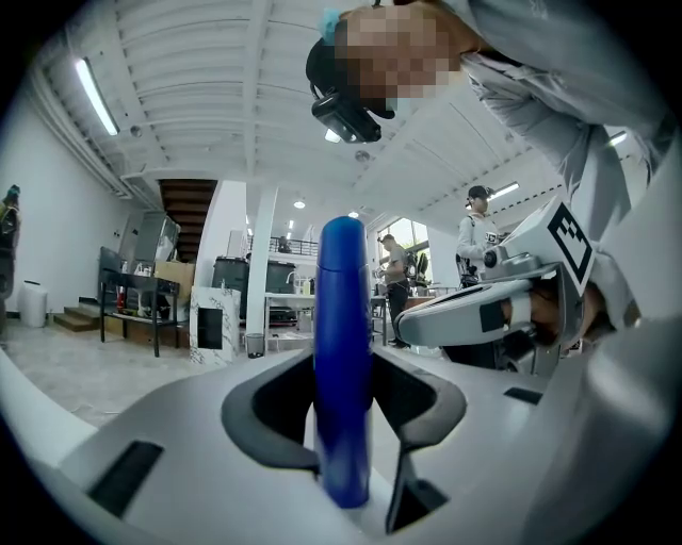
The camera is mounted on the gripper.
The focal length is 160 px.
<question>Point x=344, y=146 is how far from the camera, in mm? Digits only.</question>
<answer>1975</answer>
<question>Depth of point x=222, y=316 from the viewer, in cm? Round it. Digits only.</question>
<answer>136</answer>
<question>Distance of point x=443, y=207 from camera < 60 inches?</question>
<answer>no</answer>
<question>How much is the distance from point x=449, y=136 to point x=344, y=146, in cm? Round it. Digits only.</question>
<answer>150</answer>
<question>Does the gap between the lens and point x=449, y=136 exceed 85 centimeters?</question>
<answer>yes</answer>
